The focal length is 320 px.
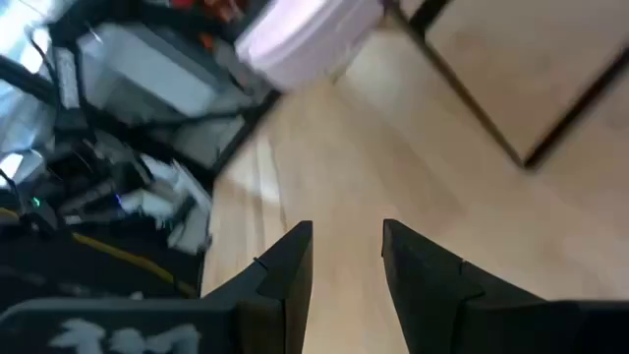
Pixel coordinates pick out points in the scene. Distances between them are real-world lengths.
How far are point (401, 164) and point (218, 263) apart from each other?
0.412 metres

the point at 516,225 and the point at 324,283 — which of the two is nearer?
the point at 516,225

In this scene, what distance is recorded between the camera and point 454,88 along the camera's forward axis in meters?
0.315

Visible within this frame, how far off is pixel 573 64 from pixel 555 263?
149 millimetres

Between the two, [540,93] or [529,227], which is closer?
[529,227]

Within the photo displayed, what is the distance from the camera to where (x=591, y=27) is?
23.3 cm

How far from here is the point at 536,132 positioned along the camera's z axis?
22.7 centimetres

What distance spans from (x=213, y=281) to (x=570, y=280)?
52.6cm

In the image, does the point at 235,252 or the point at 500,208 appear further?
the point at 235,252

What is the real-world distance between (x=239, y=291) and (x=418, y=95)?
34.4 centimetres

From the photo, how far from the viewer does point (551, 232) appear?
0.190m

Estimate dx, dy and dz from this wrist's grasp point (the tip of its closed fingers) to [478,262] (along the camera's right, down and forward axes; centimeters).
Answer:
(10.0, 3.7, 10.7)

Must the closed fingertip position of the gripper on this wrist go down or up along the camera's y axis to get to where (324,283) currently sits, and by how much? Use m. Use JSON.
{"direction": "down", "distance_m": 0.089}

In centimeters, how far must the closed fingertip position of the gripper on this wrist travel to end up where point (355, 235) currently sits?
22.6

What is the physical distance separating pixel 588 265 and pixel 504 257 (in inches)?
1.69

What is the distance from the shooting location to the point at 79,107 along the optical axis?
1.802 feet

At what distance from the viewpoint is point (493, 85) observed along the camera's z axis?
27.8cm

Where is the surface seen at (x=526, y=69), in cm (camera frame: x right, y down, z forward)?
(17.3, -9.1, 25.9)

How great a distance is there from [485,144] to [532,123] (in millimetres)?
35

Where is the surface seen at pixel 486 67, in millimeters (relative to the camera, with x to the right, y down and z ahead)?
(159, -105, 296)

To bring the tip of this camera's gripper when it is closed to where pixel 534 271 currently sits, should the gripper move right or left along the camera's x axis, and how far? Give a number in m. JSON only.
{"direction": "right", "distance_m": 0.119}

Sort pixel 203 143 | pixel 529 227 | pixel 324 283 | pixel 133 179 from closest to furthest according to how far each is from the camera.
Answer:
pixel 529 227 < pixel 324 283 < pixel 133 179 < pixel 203 143

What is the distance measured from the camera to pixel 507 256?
20.3 centimetres

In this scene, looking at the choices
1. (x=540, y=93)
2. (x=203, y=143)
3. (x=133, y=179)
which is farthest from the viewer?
(x=203, y=143)

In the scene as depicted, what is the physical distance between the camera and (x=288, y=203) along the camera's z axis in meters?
0.480

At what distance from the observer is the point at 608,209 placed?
17.3 centimetres

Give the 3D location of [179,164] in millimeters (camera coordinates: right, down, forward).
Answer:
(-334, -38, 778)
